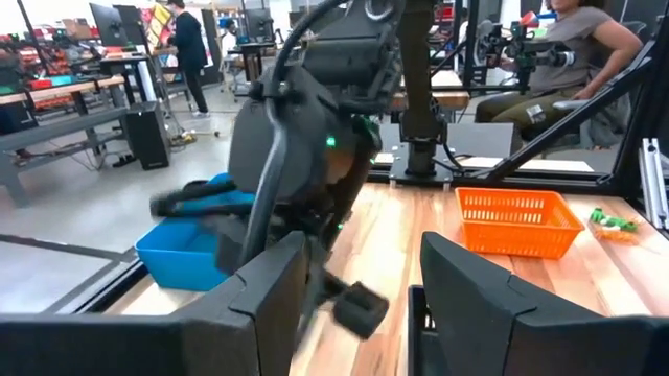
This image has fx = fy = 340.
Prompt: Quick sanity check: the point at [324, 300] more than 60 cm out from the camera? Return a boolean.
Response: False

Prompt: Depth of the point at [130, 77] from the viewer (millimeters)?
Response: Roughly 3888 mm from the viewpoint.

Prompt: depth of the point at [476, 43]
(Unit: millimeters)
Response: Estimated at 1658 mm.

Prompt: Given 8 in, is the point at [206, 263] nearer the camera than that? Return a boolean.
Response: False

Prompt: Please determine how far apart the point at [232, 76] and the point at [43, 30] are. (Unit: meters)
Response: Best guess: 2.498 m.

